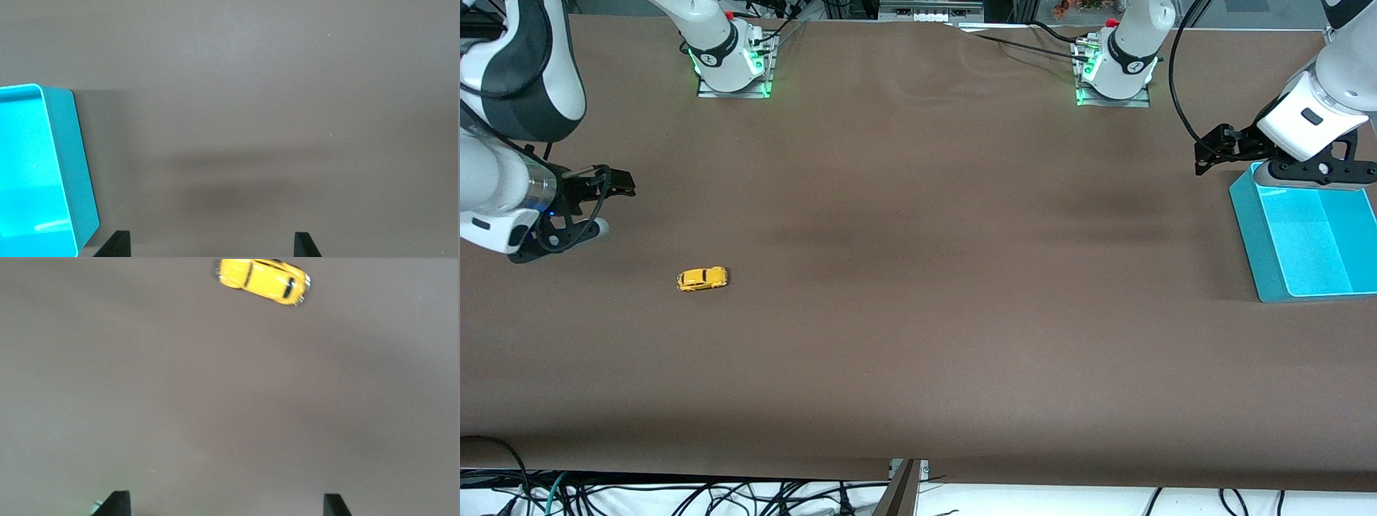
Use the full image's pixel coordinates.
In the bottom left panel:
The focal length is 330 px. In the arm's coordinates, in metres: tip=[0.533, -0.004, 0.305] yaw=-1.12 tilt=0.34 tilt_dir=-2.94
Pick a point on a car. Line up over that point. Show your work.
Car: at (261, 273)
Where the gripper would land: (260, 327)
Gap right in the picture ≈ 0.004 m
Gap up in the picture ≈ 0.074 m
Picture right, in the arm's axes = (cos(yaw), sin(yaw)) = (cos(-1.12), sin(-1.12)) = (0.436, -0.900)
Picture up, in the arm's axes = (-sin(yaw), cos(yaw)) = (0.900, 0.436)
Move = gap right * picture right + gap up * picture up = 0.004 * (0.436, -0.900) + 0.074 * (0.900, 0.436) = (0.068, 0.029) m
Goal = tip + move = (0.533, -0.004) + (0.068, 0.029) = (0.601, 0.025) m
Distance to move = sqrt(0.068^2 + 0.029^2) = 0.074 m
Lined up already (within 0.02 m)? 0.074 >= 0.02, so no
